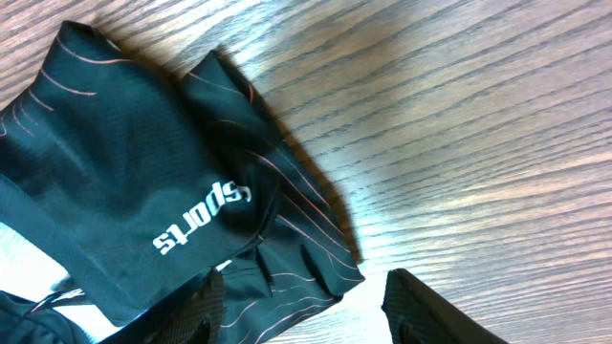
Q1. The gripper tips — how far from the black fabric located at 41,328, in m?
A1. 0.259 m away.

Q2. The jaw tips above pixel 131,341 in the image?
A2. Yes.

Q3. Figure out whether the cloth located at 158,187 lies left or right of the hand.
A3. I'd say left.

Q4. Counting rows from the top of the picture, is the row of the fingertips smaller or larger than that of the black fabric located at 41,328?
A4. The row number is smaller for the fingertips.

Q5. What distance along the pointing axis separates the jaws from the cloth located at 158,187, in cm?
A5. The cloth located at 158,187: 3.7 cm.

